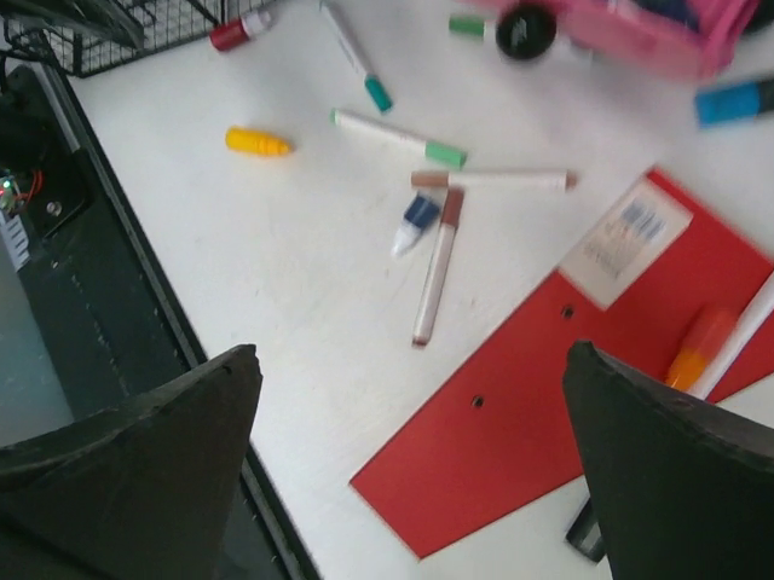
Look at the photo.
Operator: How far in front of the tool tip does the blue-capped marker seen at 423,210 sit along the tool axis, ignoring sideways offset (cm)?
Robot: 21.3cm
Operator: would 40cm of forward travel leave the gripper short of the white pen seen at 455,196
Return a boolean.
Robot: false
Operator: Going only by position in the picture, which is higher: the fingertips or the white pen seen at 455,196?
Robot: the white pen seen at 455,196
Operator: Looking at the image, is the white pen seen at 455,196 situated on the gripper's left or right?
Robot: right
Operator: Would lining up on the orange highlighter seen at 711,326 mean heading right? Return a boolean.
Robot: true
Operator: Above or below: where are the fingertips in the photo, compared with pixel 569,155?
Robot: below
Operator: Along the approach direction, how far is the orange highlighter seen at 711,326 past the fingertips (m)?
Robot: 0.101m
